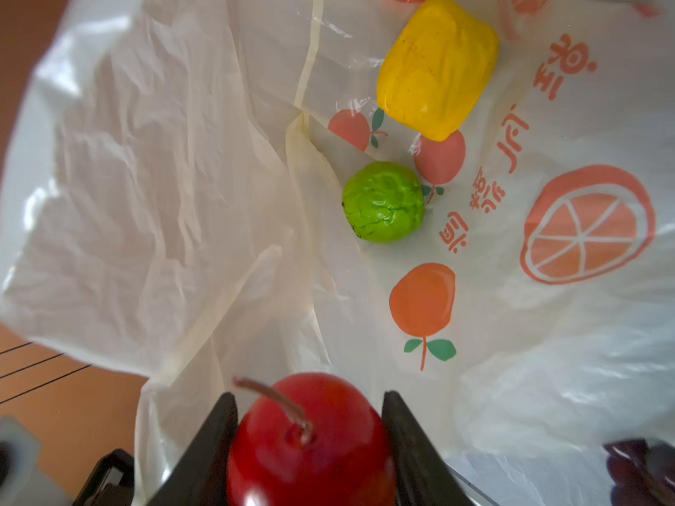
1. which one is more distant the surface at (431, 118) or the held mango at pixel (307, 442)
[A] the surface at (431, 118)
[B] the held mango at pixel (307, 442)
A
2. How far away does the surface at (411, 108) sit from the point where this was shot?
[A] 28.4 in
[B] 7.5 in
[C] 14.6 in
B
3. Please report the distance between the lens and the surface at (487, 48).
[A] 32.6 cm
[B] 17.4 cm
B
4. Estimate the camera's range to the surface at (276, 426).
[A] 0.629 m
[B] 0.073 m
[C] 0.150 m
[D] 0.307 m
B
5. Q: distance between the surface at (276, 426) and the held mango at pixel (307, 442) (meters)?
0.009 m
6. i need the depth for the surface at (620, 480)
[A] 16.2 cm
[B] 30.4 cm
A
